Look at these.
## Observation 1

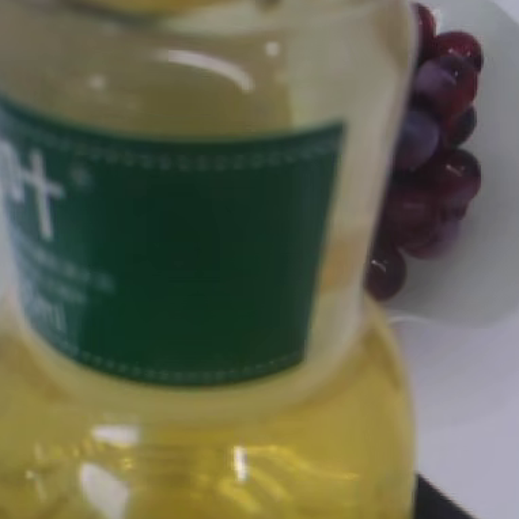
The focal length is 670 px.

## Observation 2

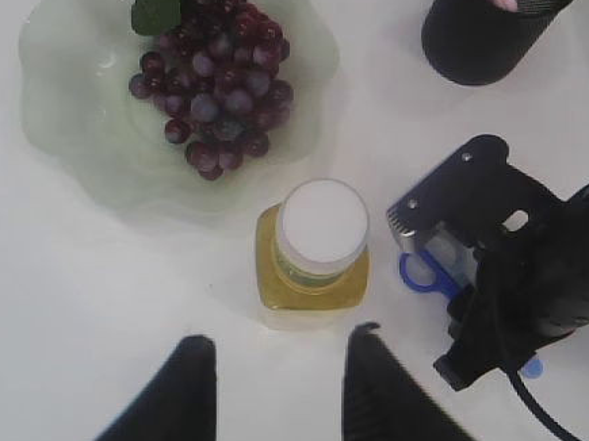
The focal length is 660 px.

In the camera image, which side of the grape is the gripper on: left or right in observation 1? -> left
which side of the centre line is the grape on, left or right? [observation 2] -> left
